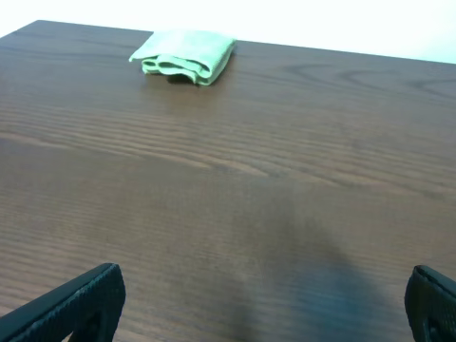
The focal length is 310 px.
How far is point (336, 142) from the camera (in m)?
0.371
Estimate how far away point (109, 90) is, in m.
0.433
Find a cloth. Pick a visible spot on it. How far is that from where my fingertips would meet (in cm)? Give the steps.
Where the fingertips would meet: pixel (259, 280), depth ≈ 9.5 cm
Cloth: pixel (189, 53), depth ≈ 43.8 cm
Ahead = object depth − fingertip depth = 43.8 − 9.5 = 34.3 cm
Right of the fingertips ≈ -10.4 cm
Down from the fingertips ≈ -20.2 cm
Straight-line distance = √(ahead² + right² + down²) = √(34.3² + (-10.4)² + (-20.2)²) = 41.1 cm
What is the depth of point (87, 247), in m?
0.254
